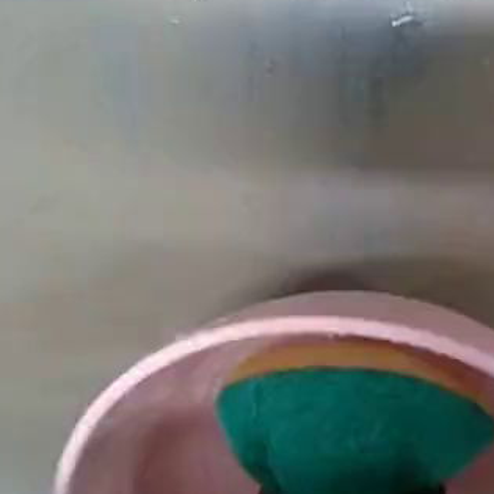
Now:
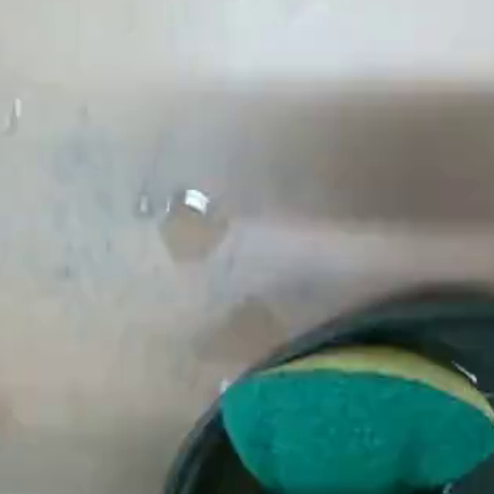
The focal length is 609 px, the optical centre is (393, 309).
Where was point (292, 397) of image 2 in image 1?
moved
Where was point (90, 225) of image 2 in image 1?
out of view
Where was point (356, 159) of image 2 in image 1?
out of view
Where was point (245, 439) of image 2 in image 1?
moved
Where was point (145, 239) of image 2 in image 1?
out of view
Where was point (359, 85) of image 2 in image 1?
out of view
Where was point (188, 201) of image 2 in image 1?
out of view
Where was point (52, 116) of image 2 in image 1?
out of view
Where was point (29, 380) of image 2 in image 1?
out of view
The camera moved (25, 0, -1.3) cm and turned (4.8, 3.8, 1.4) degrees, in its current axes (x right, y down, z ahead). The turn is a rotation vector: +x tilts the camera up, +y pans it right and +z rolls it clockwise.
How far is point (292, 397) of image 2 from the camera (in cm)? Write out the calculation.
In image 1: it moved, so can't triangulate
Depth ≈ 12.5 cm
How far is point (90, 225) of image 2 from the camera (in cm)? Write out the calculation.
In image 1: out of view, so can't triangulate
Depth ≈ 15.6 cm
